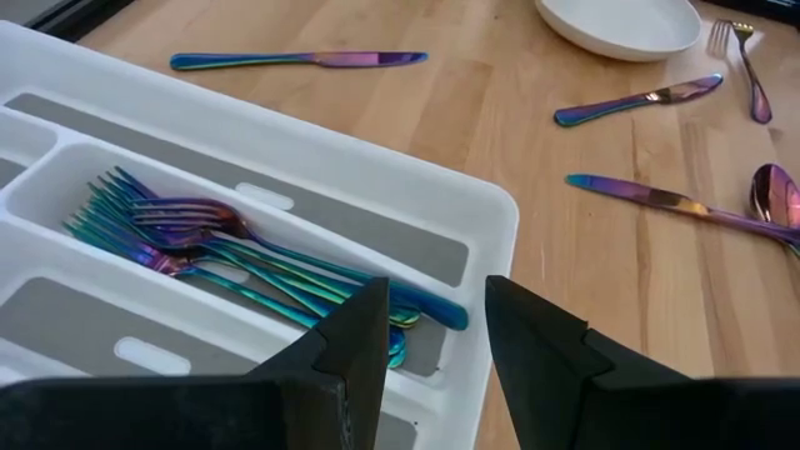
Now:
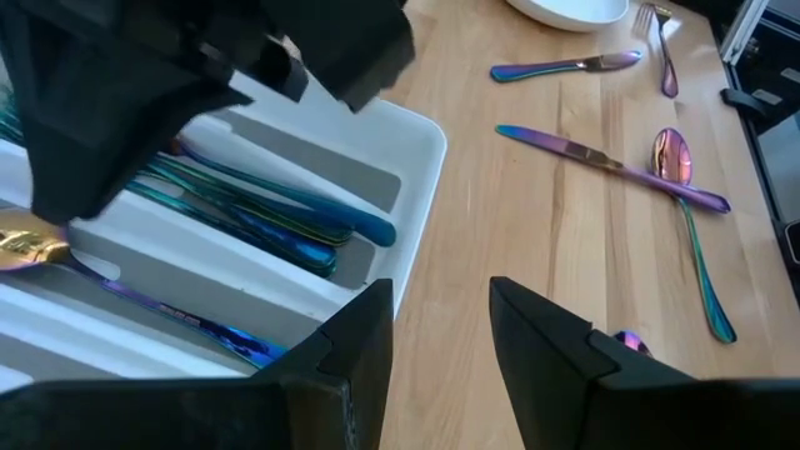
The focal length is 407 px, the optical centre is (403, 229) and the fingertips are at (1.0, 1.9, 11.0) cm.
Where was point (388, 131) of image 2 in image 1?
[446, 193]
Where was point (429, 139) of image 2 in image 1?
[493, 199]
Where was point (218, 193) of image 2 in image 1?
[282, 276]
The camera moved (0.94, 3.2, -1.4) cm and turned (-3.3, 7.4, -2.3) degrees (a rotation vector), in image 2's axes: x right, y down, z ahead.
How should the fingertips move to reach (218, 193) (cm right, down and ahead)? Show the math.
Same point in image 1: (282, 276)
Lens distortion: small
With the camera's turn undone = (282, 276) rotated by (3.3, -7.4, 2.3) degrees = (221, 248)
Shift in y = 248 - 193 = 55 px
Pixels from centre = 248 - 229 = 19 px
Depth = (focal length * move down - pixels from centre * move ahead) / shift = (407 * 3.2 - 19 * (-1.4)) / 55 = (1302.4 - (-26.6)) / 55 = 1329 / 55 = 24.2 cm
Right of the camera = (x - centre x) * depth / focal length = (218 - 403) * 24.2 / 407 = -11.0 cm
Down from the camera = (y - centre y) * depth / focal length = (193 - 229) * 24.2 / 407 = -2.1 cm
Offset = (right, down, depth) - fingertips = (-11.0, -2.1, 24.2) - (1.0, 1.9, 11.0) = (-12.0, -4.0, 13.2) cm
If I closed now, would that point be between the fingertips? no
